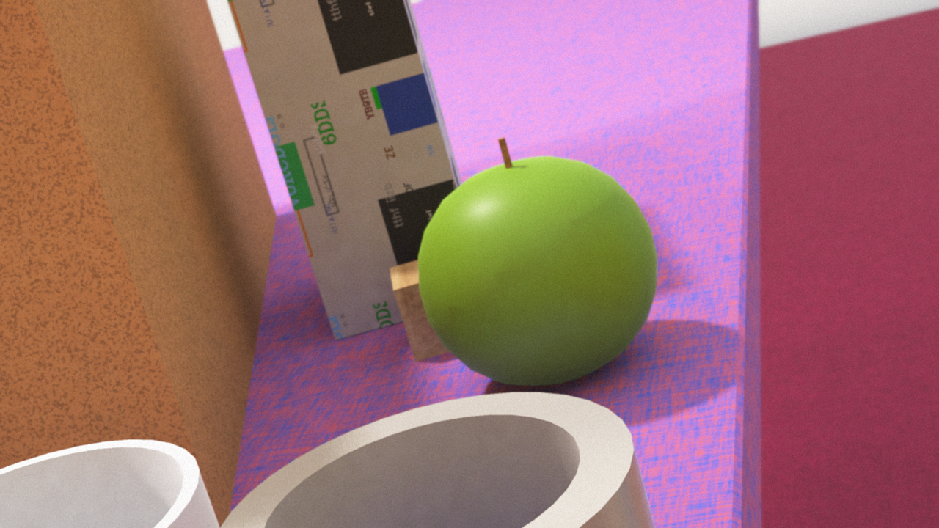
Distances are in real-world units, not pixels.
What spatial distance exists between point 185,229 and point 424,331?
96mm

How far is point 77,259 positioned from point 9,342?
3.3 cm

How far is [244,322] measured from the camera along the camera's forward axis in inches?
24.75

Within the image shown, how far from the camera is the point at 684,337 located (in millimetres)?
522

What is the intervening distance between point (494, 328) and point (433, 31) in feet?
2.957

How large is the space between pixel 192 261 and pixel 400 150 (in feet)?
0.319

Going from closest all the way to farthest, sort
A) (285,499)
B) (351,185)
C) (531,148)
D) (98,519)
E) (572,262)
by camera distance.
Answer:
(98,519), (285,499), (572,262), (351,185), (531,148)

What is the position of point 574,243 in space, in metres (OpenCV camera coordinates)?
(0.033, -0.007, 0.475)

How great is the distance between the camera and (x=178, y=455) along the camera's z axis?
0.305m

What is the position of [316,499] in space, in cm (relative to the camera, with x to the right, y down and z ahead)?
(-3.8, 5.8, 37.7)

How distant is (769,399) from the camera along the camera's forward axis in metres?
2.430

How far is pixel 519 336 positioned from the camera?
479mm

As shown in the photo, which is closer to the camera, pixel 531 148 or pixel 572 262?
pixel 572 262

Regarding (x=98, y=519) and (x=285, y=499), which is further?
(x=285, y=499)

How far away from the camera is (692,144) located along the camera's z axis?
757 millimetres

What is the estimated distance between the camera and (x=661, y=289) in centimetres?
57.3

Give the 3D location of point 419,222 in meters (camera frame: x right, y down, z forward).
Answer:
(-0.020, -0.017, 0.605)

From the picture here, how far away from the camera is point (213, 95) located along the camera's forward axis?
2.399 ft

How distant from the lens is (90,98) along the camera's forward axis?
0.457 metres

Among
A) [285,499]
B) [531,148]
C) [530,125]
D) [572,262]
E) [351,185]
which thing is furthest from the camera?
[530,125]

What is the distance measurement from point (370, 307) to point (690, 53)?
0.423m

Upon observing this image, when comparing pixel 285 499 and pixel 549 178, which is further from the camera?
pixel 549 178

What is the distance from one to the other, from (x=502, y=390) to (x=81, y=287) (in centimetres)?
15.2
